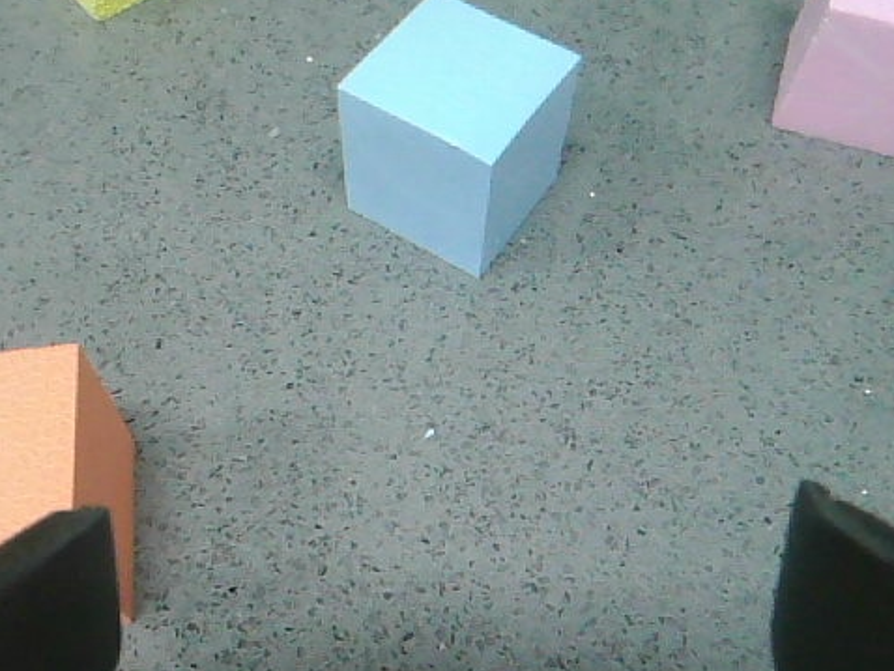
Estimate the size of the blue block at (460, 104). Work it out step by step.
Actual size ≈ 8.3 cm
Endpoints: (393, 231), (505, 22)
Size in pixels = √((505 - 393)² + (231 - 22)²) = 237 px
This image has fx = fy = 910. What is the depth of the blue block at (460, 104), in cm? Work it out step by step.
Distance from the camera = focal length · actual size / size in pixels = 910 · 8.3 / 237 = 31.9 cm
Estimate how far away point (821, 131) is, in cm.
37.4
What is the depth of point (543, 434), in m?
0.303
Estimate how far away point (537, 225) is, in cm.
34.9
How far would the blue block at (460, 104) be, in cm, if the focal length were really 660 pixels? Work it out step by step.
Distance from the camera = focal length · actual size / size in pixels = 660 · 8.3 / 237 = 23.1 cm
